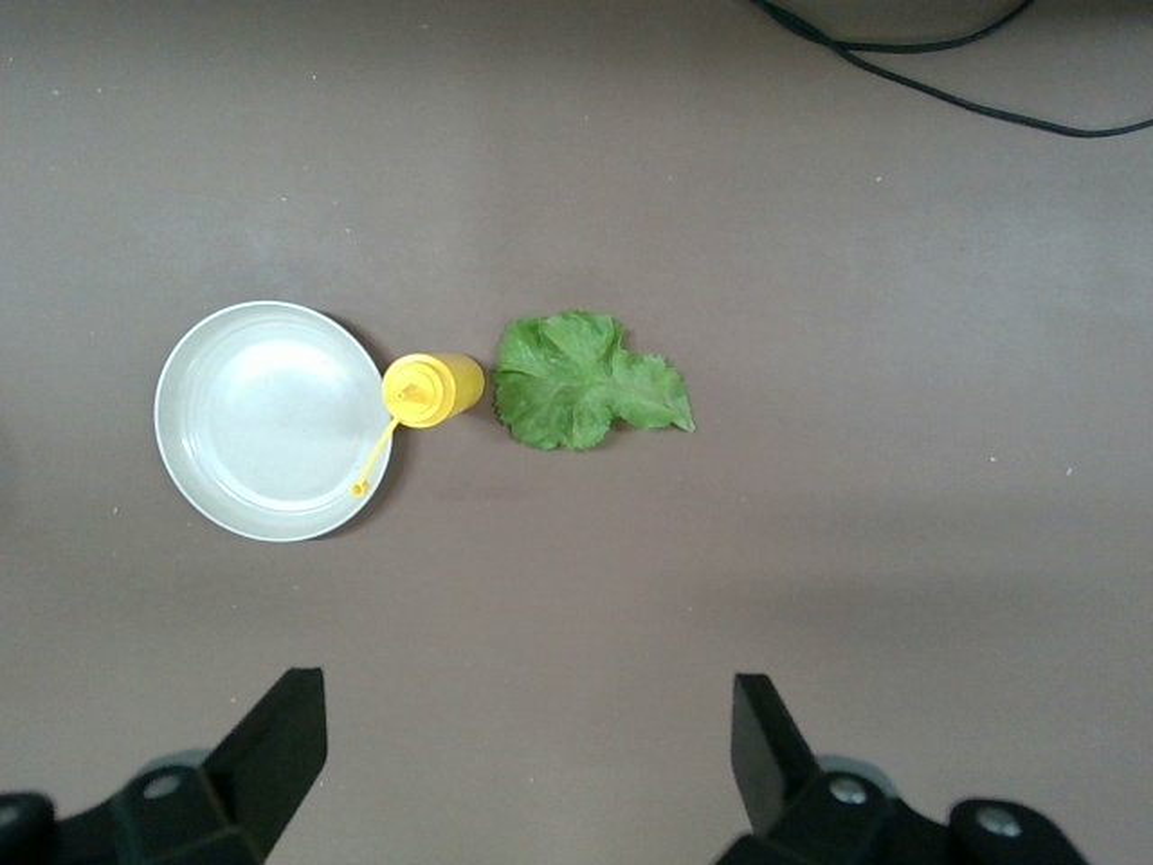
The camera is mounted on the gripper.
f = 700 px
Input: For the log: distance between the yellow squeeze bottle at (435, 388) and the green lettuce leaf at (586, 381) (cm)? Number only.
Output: 15.8
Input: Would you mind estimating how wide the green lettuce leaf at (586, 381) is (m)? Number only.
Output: 0.144
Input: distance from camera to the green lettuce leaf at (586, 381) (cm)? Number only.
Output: 55.7
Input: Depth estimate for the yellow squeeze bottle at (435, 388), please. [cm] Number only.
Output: 43.1
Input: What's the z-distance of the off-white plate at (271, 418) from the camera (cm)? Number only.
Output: 58.5
